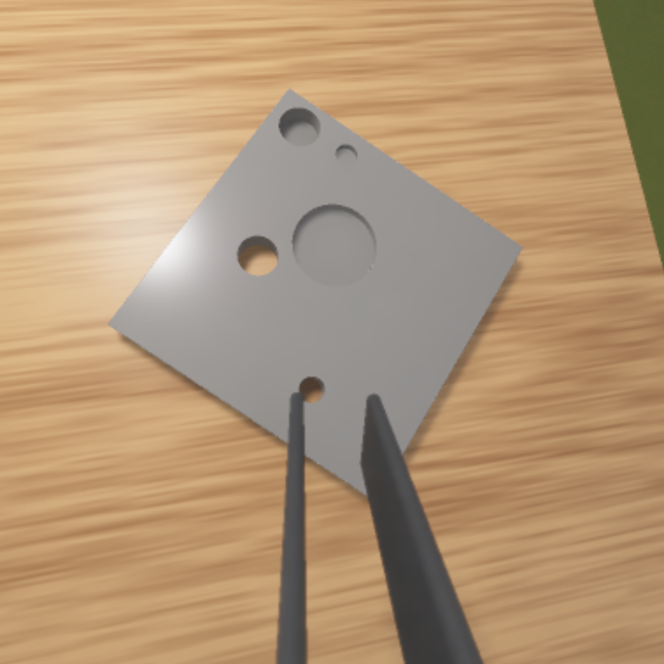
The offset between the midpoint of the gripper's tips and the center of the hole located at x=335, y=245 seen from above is 10.7 centimetres.
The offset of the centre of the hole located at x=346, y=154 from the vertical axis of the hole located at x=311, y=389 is 15.2 centimetres.
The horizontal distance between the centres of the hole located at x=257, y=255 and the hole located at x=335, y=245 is 4.8 centimetres.
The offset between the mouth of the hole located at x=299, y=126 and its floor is 1.1 centimetres.
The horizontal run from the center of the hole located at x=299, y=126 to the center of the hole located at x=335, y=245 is 8.1 centimetres.
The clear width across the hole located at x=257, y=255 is 2.5 centimetres.
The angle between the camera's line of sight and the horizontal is 75°.
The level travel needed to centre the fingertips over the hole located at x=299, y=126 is 18.2 centimetres.
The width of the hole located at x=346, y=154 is 1.4 centimetres.
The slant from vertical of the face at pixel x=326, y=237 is 90°.
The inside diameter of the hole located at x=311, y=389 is 1.6 centimetres.
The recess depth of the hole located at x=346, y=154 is 0.4 centimetres.
